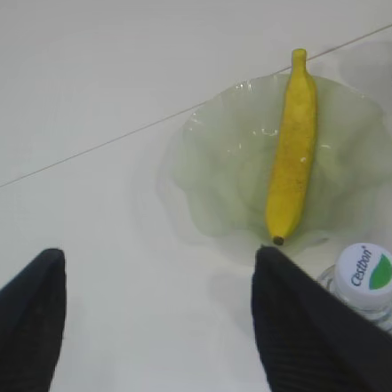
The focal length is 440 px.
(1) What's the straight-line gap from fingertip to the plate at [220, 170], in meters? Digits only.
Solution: 0.391
